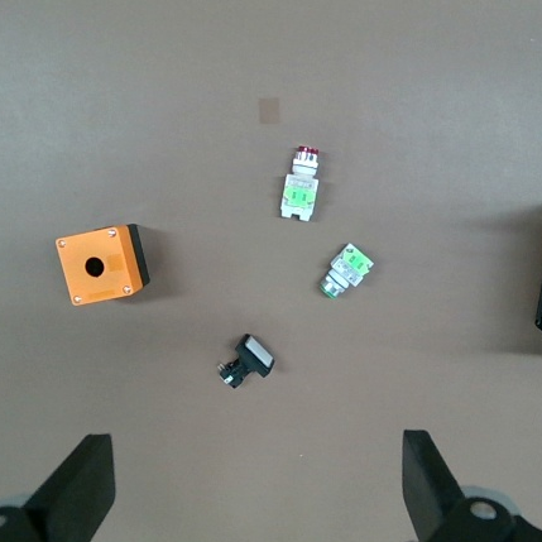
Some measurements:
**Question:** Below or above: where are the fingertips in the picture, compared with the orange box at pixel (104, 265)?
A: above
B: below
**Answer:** B

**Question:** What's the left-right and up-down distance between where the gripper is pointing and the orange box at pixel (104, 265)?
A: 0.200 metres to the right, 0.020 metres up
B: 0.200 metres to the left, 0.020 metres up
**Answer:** B

